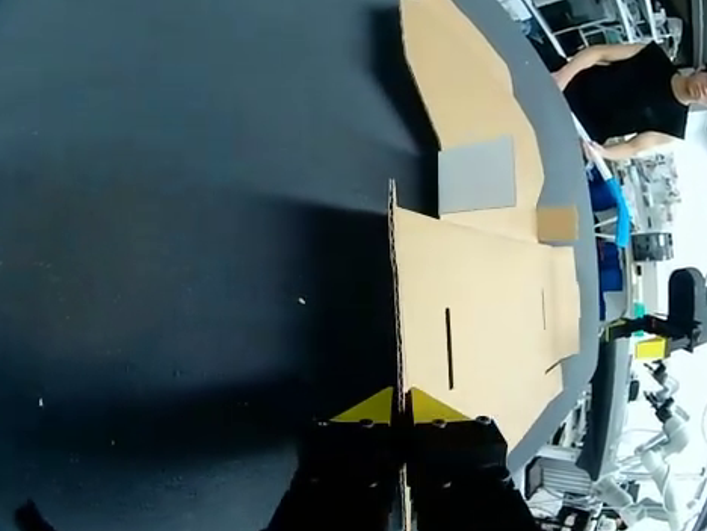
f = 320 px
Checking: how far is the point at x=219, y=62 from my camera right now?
Approximately 10.0cm.
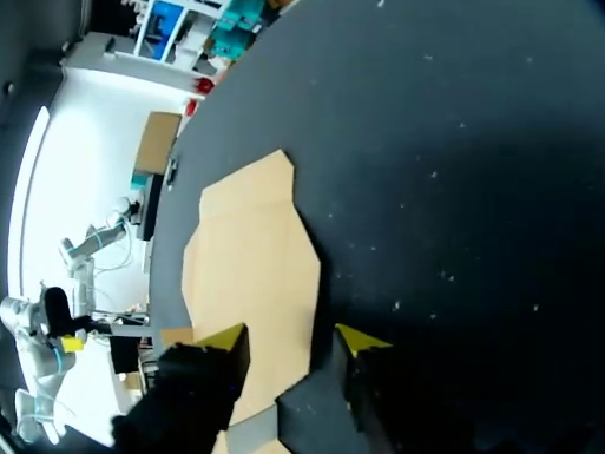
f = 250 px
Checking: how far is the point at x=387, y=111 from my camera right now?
Approximately 11.4cm.
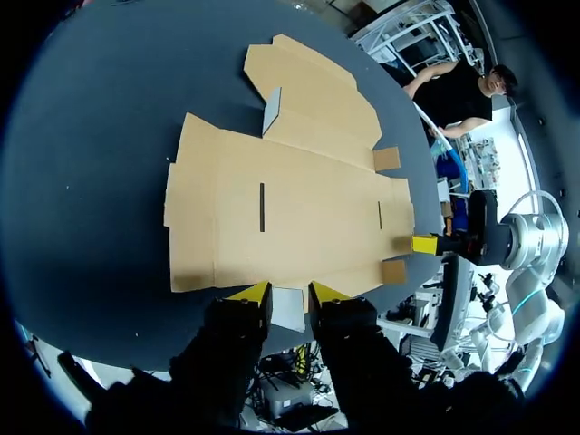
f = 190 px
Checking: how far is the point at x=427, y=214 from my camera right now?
Approximately 41.7cm.
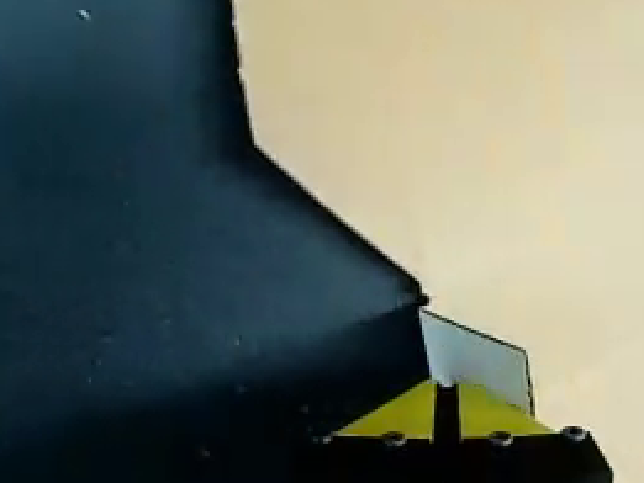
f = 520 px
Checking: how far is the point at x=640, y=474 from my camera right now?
Approximately 15.0cm.
